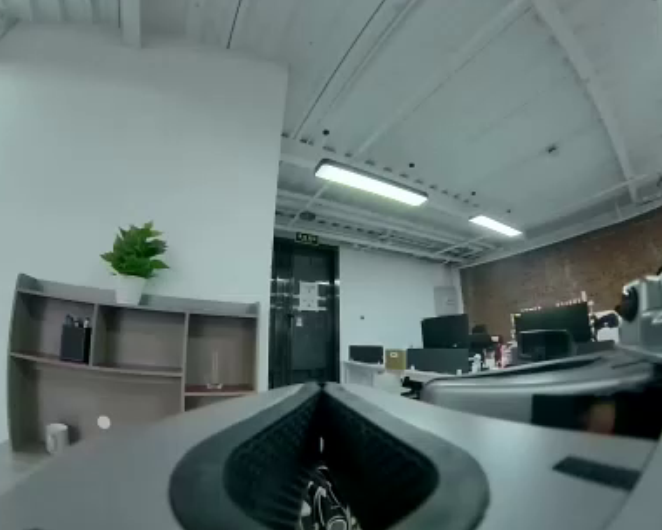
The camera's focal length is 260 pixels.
[request] Which one is more in the foreground, the spot at <110, 365> or the spot at <450, 91>? Answer in a sentence.
[reply] The nearer one is the spot at <110, 365>.
[request] Identify the one closer to the camera: the spot at <302, 105> or the spot at <335, 281>. Tell me briefly.
[reply] The spot at <302, 105>, it seems.
[request] Is the spot at <542, 278> nearer the camera than the spot at <101, 351>, or is it the reverse? Tell me briefly.
[reply] The spot at <101, 351>.
[request] How far does the camera sit from the spot at <263, 295>? Tell me briefly.
[reply] Roughly 1.08 meters.
[request] Can you estimate how far the spot at <110, 365> is from the spot at <263, 295>? Tell me briefly.
[reply] Estimated: 0.63 meters.
